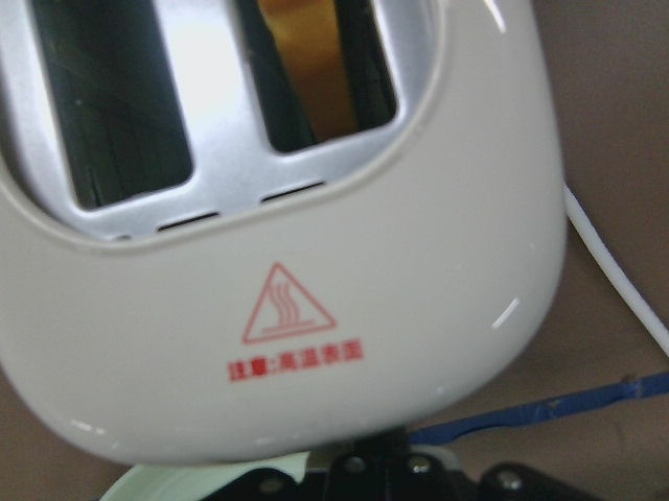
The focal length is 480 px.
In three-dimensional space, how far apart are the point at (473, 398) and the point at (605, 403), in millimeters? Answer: 62 mm
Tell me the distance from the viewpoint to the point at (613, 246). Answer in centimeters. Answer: 23.1 cm
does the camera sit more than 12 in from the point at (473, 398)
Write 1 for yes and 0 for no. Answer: 0
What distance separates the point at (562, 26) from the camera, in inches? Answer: 9.2 in
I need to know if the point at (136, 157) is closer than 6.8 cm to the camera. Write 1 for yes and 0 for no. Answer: 0
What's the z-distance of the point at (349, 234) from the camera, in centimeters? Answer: 8.9 cm
